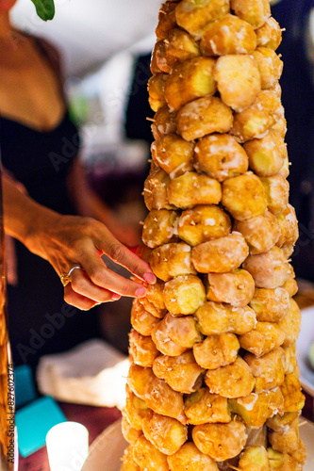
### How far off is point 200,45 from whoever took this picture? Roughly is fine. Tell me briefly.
The distance from the camera to point 200,45 is 0.42 metres.

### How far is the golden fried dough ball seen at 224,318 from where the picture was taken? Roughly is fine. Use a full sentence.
The range from the camera to the golden fried dough ball seen at 224,318 is 0.42 metres.

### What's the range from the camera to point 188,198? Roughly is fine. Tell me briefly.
Along the camera's viewing axis, point 188,198 is 0.42 metres out.

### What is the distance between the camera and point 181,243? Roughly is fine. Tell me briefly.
The z-distance from the camera to point 181,243 is 0.43 metres.

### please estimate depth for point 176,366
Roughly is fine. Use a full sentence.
From the viewpoint of this photo, point 176,366 is 0.43 metres away.

